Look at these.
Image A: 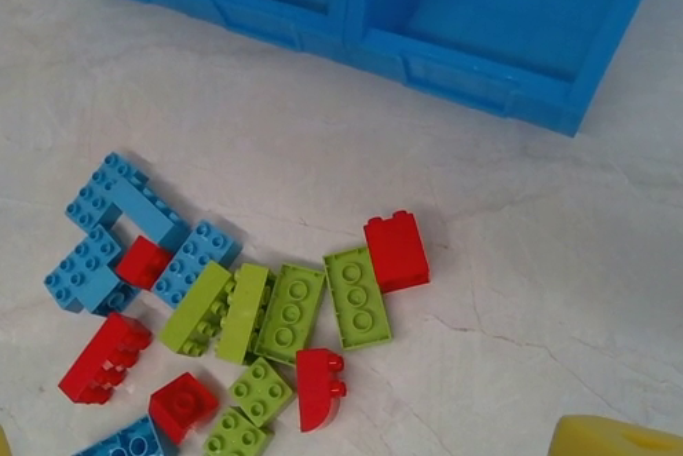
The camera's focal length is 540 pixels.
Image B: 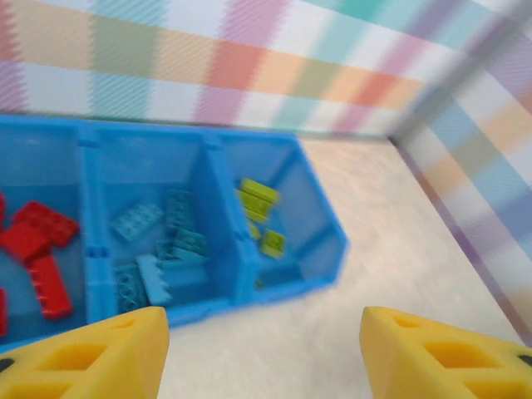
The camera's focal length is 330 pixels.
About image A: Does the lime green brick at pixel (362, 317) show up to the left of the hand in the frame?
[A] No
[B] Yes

[A] No

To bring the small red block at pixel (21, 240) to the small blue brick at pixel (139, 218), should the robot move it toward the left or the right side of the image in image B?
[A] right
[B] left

[A] right

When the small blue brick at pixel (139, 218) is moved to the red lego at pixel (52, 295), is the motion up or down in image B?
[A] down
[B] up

[A] down

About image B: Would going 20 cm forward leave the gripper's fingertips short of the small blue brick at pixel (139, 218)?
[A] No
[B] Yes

[B] Yes

